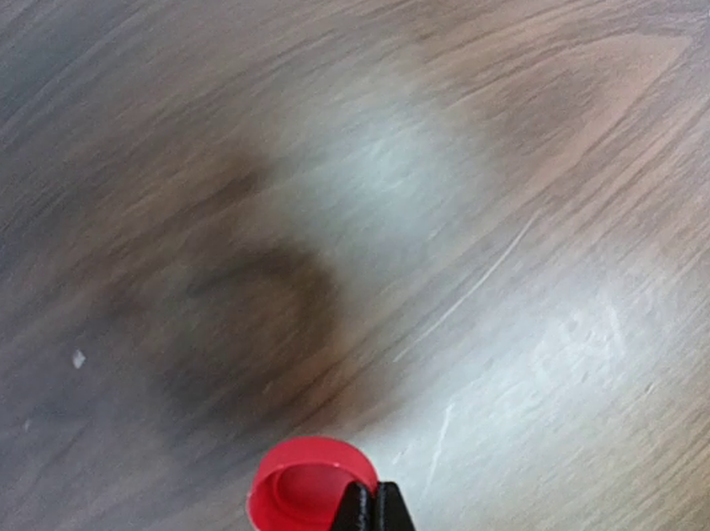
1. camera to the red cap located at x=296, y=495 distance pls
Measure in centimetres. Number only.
10.3
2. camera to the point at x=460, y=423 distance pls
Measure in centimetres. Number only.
13.2
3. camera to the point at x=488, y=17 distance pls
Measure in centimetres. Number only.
12.6
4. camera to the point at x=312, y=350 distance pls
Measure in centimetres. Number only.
12.9
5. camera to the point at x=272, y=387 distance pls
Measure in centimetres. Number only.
12.9
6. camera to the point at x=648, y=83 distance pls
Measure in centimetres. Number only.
13.0
